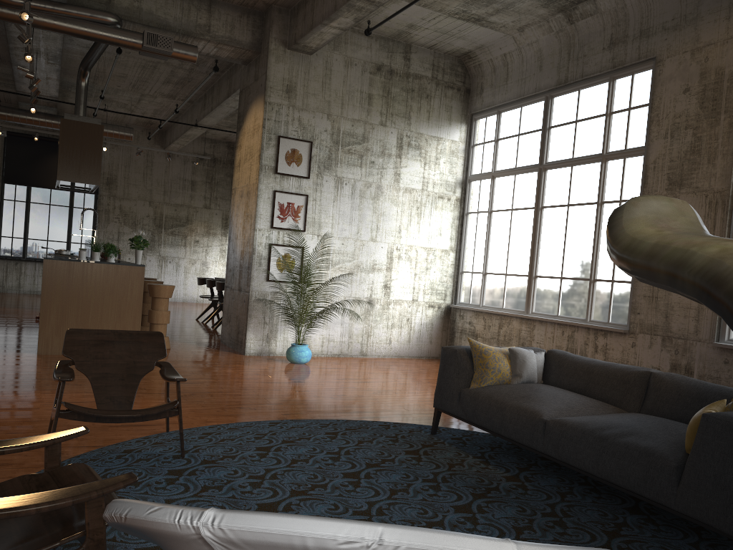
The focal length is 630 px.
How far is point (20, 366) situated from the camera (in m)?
7.30

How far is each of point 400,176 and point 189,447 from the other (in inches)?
275

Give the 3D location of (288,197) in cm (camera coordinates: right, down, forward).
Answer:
(-120, -151, 978)

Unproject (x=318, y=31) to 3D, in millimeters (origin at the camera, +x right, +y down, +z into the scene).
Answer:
(-657, -3646, 8756)

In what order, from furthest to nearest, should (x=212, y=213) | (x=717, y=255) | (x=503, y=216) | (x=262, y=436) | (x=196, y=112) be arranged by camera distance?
(x=212, y=213)
(x=196, y=112)
(x=503, y=216)
(x=262, y=436)
(x=717, y=255)

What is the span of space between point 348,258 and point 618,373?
5.92m

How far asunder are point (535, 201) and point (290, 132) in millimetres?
3877

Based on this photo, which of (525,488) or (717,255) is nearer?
(717,255)

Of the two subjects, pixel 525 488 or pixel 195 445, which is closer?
pixel 525 488

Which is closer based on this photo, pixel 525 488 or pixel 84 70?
pixel 525 488

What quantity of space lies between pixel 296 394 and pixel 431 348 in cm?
458

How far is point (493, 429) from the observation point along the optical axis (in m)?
4.90

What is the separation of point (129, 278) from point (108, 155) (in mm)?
11829

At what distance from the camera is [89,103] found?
55.1 feet

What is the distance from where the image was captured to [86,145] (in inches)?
421

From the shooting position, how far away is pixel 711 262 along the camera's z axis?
430 millimetres

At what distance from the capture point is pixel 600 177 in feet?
27.8

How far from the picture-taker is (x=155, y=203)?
19.6 m

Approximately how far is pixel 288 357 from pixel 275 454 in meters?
4.56

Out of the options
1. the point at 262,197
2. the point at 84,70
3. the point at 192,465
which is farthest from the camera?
the point at 84,70

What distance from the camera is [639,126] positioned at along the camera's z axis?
8.01 meters

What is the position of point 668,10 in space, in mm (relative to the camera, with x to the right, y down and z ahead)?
(3642, -3432, 7640)

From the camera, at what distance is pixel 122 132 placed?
1566 centimetres
